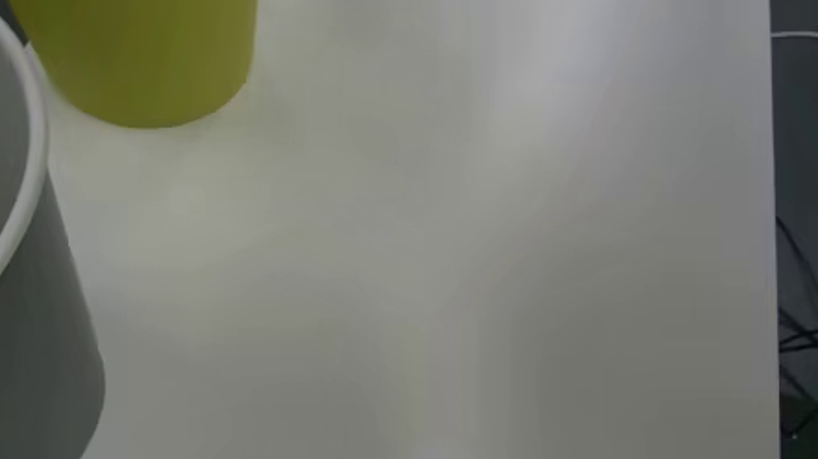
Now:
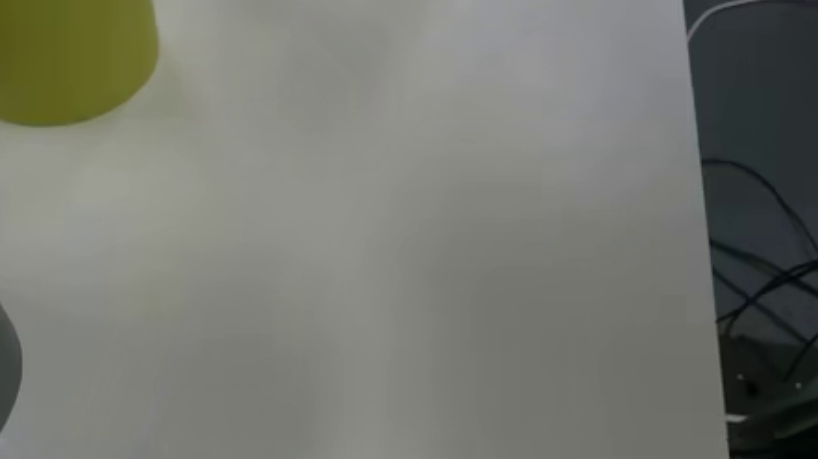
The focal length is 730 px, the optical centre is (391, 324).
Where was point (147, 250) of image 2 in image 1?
[236, 275]
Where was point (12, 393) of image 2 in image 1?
[97, 417]
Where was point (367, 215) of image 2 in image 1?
[458, 265]
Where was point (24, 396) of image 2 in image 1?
[108, 420]
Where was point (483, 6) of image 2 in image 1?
[582, 51]
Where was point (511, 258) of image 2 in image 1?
[596, 327]
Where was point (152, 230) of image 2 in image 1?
[242, 254]
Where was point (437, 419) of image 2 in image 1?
out of view
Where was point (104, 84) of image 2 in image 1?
[203, 91]
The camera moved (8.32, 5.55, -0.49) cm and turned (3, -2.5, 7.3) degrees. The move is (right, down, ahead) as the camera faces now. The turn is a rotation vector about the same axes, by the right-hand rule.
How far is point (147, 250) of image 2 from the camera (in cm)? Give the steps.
Match in image 1: (236, 275)
Lens distortion: small
Corrected for the turn = (236, 275) rotated by (-3, 2.5, -7.3) degrees = (267, 331)
Parallax in x = 267 - 147 = 120 px
Pixels from centre = 267 - 391 = -124 px
Depth = (focal length * move right - pixels from centre * move ahead) / parallax = (730 * 8.32 - (-124) * (-0.49)) / 120 = (6073.6 - 60.76) / 120 = 6012.84 / 120 = 50.1 cm
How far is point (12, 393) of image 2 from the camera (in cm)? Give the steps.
Match in image 1: (97, 417)
Lens distortion: small
Corrected for the turn = (97, 417) rotated by (-3, 2.5, -7.3) degrees = (147, 489)
Parallax in x = 147 - 12 = 135 px
Pixels from centre = 147 - 391 = -244 px
Depth = (focal length * move right - pixels from centre * move ahead) / parallax = (730 * 8.32 - (-244) * (-0.49)) / 135 = (6073.6 - 119.56) / 135 = 5954.04 / 135 = 44.1 cm
